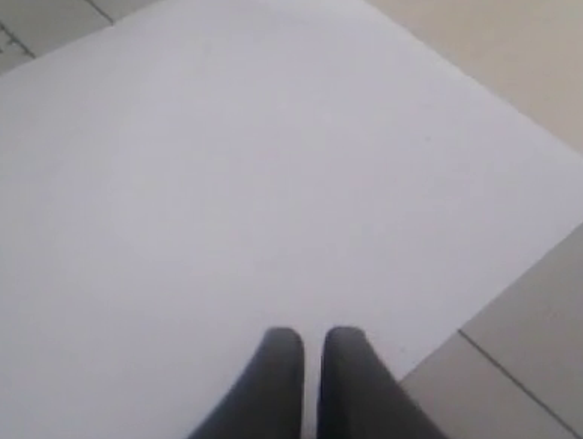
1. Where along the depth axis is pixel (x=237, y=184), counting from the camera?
16.0 cm
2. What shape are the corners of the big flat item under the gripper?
Roughly square corners
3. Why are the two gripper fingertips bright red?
The gripper fingertips aren't bright red; they are dark grey or black.
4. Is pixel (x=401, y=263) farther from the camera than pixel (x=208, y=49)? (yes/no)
no
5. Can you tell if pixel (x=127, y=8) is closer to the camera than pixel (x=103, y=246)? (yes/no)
no
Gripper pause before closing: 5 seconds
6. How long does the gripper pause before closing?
5 seconds
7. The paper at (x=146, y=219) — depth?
15.4 cm
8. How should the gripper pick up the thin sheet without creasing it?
Pinch it gently by an edge
